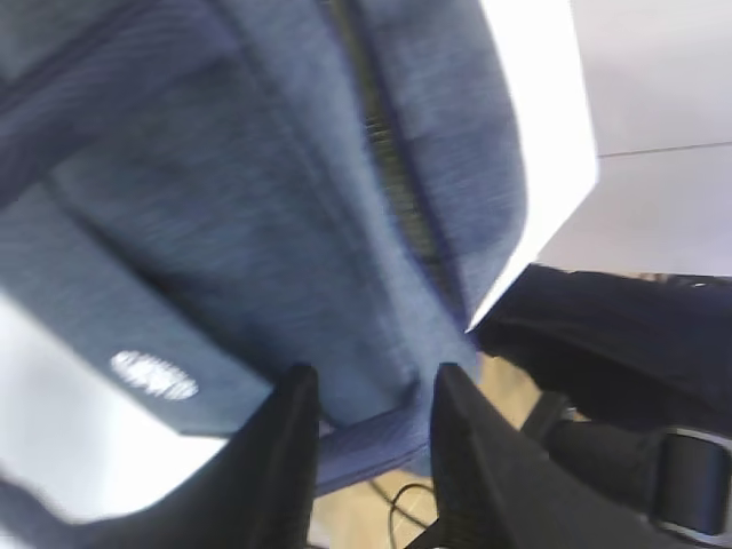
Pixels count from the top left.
Q: Please give distance of pixel x=267, y=531 from the handle strap at x=366, y=440.
A: That's roughly 6.8 cm.
Q: Please give distance of pixel x=370, y=387 from pixel x=506, y=109.
A: That's roughly 9.1 cm.
Q: Please give distance of pixel x=455, y=151 from pixel x=111, y=451.
A: That's roughly 22.9 cm.
Q: Please give distance of pixel x=496, y=439 from pixel x=235, y=487.
A: That's roughly 3.9 cm.
